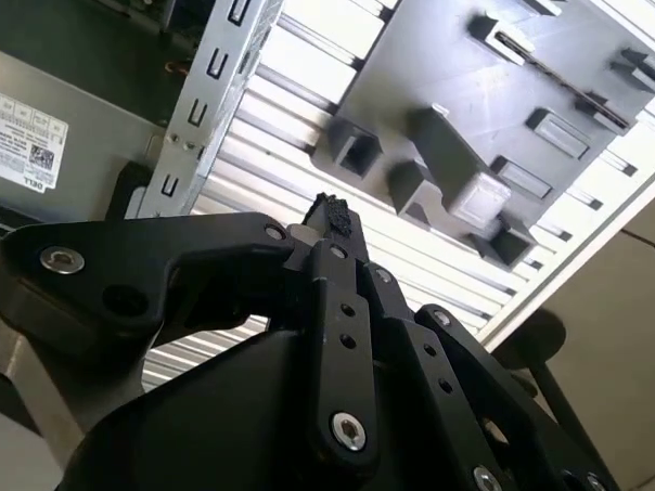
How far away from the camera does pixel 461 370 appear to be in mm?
105

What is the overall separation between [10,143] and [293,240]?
0.167 m

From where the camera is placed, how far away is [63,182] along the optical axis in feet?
0.683

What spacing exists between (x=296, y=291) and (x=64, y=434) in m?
0.058

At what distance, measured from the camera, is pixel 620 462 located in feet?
7.124

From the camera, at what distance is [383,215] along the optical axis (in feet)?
1.321

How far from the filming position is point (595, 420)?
1.967 meters

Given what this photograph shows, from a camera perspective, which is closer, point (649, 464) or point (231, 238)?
point (231, 238)

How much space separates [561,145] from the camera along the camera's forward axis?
1.163ft

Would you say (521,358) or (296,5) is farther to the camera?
(521,358)

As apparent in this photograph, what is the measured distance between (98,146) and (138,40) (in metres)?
0.114

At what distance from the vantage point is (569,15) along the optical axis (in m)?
0.307

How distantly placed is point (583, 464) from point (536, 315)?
165.9 centimetres

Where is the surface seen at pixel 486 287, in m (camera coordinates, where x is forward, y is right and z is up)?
(0.458, 0.168, -0.045)

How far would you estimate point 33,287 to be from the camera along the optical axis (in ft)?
0.207

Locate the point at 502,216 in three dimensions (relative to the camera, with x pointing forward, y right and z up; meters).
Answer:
(0.380, 0.155, 0.026)

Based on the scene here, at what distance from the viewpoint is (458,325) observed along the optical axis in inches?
4.54

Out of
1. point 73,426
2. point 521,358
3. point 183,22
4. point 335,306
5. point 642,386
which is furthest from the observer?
point 642,386

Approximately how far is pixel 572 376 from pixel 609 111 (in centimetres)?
178.7

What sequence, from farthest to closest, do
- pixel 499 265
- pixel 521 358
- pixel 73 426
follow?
pixel 521 358 → pixel 499 265 → pixel 73 426

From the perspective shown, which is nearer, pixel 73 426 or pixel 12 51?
pixel 73 426

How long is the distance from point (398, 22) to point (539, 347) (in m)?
1.624

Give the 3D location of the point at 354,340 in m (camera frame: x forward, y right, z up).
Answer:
(0.084, 0.005, -0.019)
